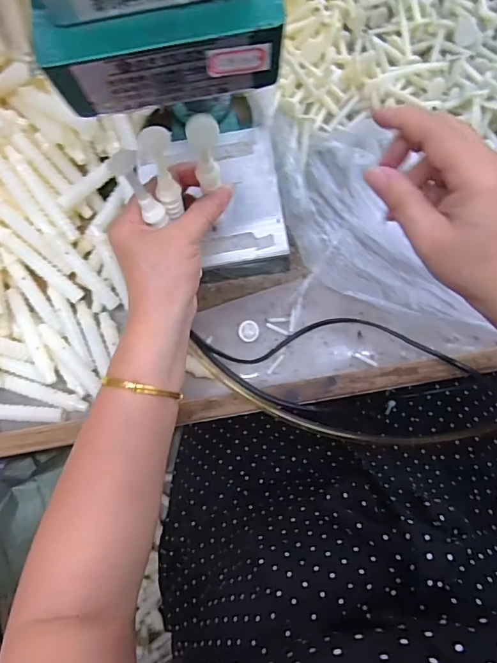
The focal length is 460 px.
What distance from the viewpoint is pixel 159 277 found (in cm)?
31.2

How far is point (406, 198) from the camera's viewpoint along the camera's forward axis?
274 mm

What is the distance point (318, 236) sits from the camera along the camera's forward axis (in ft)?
1.42

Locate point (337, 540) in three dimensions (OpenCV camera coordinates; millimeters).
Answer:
(65, 151, 336)

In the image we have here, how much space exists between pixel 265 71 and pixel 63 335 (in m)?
0.31

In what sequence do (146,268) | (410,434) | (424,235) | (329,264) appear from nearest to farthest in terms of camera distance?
(424,235), (146,268), (329,264), (410,434)

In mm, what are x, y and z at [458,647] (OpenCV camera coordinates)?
(88, 133, 194)

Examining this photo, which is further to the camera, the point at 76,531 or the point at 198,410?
the point at 198,410

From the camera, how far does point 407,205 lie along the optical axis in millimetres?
274

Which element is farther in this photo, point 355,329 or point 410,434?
point 410,434

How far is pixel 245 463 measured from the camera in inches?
18.99

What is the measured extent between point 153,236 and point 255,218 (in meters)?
0.12

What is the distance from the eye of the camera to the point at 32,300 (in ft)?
1.37

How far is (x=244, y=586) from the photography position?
348mm

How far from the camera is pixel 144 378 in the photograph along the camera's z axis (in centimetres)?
31.6

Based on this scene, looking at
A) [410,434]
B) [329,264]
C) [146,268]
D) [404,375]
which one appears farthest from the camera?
[410,434]

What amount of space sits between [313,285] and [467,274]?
0.18 metres

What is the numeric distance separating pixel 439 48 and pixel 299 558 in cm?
45.3

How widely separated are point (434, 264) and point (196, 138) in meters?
0.16

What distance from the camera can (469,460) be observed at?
453mm

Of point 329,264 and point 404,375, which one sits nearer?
point 404,375

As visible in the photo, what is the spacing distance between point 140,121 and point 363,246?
23.6cm

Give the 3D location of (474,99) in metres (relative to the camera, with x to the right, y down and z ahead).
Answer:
(0.198, -0.203, 0.404)
